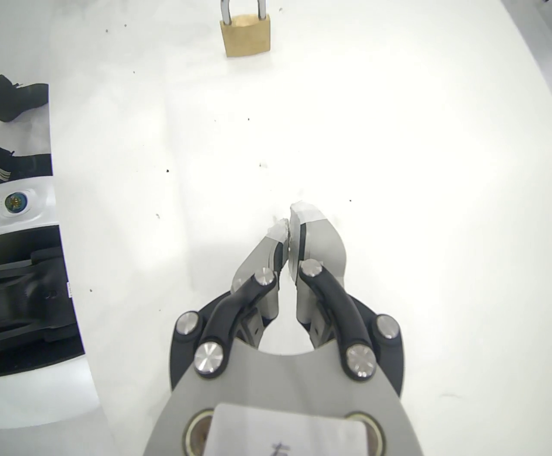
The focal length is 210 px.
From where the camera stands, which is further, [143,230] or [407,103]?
[407,103]

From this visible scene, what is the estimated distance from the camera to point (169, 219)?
17.5 cm

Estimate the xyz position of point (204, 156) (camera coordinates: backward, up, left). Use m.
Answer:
(-0.183, 0.055, 0.067)

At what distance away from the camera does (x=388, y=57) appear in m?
0.21

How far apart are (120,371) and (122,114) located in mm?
231

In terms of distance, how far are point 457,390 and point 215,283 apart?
0.24m

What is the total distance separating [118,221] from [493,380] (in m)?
0.38

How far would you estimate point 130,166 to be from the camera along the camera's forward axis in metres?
0.18

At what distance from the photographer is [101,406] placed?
156 mm

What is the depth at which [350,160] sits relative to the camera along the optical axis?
0.621 feet

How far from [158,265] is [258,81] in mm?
193

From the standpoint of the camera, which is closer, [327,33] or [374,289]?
[374,289]

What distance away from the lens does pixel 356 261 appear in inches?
7.00

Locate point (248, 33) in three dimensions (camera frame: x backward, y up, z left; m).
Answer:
(-0.179, 0.169, 0.028)

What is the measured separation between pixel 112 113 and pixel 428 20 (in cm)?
36.4

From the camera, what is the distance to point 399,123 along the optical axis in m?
0.20

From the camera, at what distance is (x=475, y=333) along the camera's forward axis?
0.18m

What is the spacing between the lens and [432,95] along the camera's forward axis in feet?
0.67

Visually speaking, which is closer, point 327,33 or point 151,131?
point 151,131

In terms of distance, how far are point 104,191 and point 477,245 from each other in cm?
35.1

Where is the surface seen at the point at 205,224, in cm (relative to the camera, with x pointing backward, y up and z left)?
(-17.5, -0.5, 6.3)
